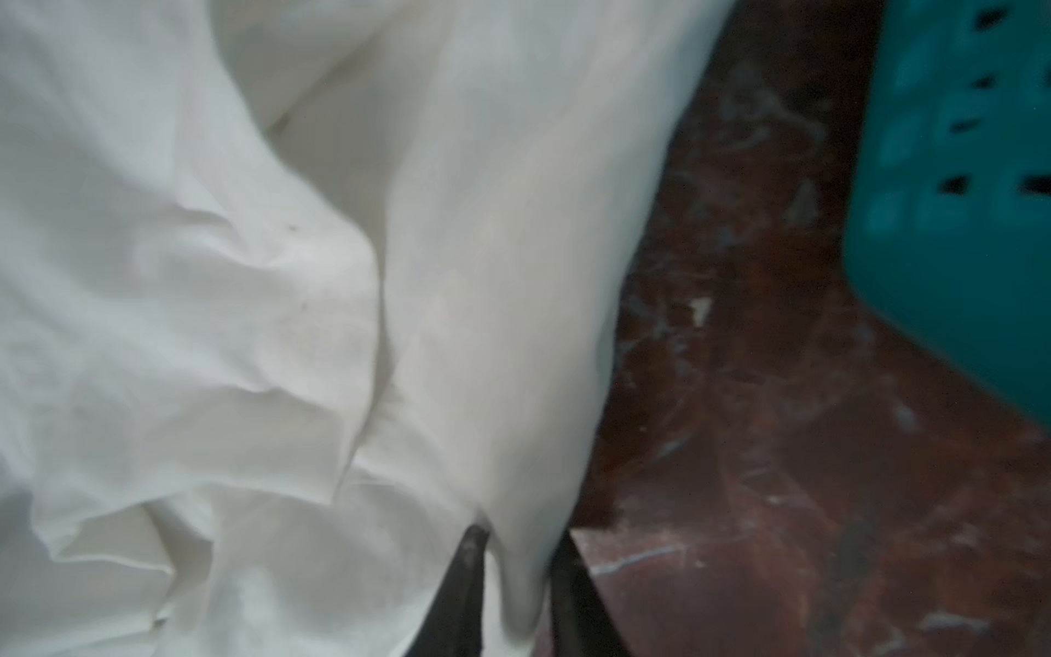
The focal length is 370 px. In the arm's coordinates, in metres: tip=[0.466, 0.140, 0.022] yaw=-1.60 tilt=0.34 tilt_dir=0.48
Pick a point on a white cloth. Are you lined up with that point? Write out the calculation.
White cloth: at (227, 285)
Going straight down, the gripper lands at: (508, 541)
Error right in the picture: about -0.068 m
Error up in the picture: about 0.061 m
Picture right, in the arm's axes = (cos(yaw), sin(yaw)) = (cos(-1.60), sin(-1.60)) = (-0.029, -1.000)
Picture up, in the arm's axes = (-sin(yaw), cos(yaw)) = (1.000, -0.029)
Move = error right * picture right + error up * picture up = -0.068 * (-0.029, -1.000) + 0.061 * (1.000, -0.029) = (0.063, 0.066) m
New position = tip + move = (0.466, 0.140) + (0.063, 0.066) = (0.529, 0.206) m
Distance to move = sqrt(0.063^2 + 0.066^2) = 0.091 m
Lined up (within 0.02 m)? 0.091 >= 0.02, so no
